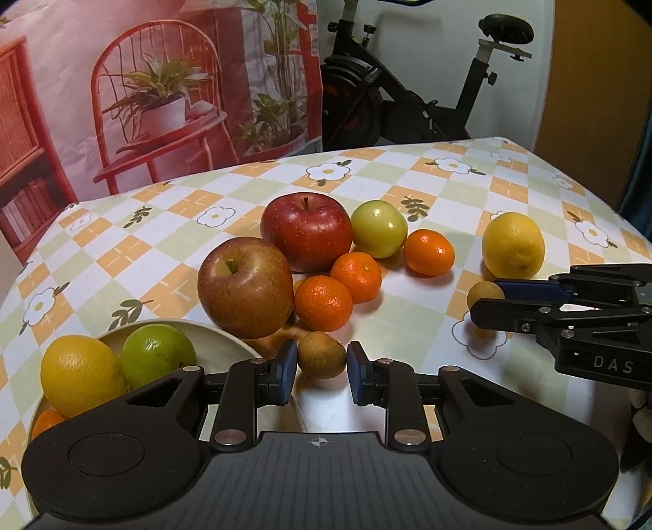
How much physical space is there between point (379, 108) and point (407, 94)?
0.756 feet

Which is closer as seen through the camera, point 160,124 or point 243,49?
point 160,124

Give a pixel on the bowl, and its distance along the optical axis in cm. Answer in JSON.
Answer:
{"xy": [228, 343], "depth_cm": 18.0}

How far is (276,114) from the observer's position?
1063 mm

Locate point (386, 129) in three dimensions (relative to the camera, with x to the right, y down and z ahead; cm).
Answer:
(31.5, -69.2, 130.4)

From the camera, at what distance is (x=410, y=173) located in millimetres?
392

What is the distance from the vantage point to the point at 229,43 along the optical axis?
0.74 m

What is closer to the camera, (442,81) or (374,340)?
(374,340)

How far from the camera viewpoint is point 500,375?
177mm

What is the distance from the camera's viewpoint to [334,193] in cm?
35.7

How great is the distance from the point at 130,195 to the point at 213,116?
576 millimetres

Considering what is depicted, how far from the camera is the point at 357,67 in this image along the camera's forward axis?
1110 millimetres

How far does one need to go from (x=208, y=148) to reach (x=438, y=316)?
91.9cm

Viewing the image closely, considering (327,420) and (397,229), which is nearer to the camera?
(327,420)

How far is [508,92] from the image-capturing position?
1029 mm

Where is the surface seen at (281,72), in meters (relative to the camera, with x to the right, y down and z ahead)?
(-0.147, -0.777, 0.976)

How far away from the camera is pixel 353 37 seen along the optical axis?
104.0 cm

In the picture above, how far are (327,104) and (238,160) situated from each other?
597 mm
